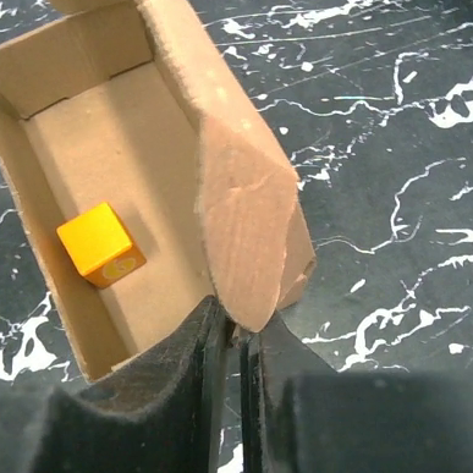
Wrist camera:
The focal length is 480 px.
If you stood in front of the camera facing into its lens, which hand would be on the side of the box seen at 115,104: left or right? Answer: Right
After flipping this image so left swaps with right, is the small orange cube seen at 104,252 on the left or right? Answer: Right
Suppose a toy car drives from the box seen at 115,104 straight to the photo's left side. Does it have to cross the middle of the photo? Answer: No
